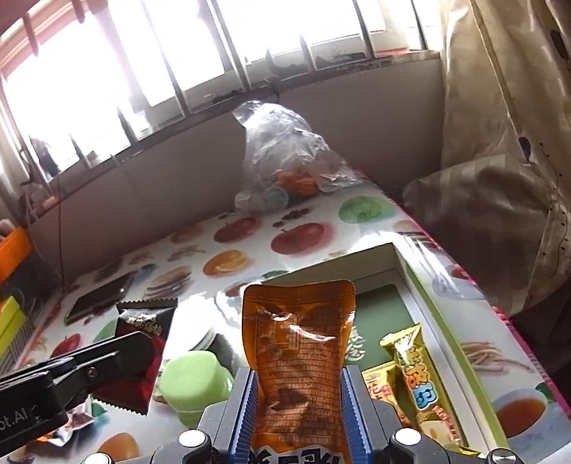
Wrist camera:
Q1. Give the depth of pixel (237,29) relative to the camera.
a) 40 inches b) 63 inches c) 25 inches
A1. c) 25 inches

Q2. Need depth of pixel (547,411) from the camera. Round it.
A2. 6 inches

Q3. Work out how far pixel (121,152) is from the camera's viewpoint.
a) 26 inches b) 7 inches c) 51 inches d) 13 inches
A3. a) 26 inches

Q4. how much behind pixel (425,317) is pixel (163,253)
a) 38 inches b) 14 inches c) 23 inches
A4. b) 14 inches

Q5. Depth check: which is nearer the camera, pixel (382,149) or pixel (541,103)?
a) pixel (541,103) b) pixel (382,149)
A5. a) pixel (541,103)

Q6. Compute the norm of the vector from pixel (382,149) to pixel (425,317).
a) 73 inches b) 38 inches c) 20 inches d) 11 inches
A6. c) 20 inches

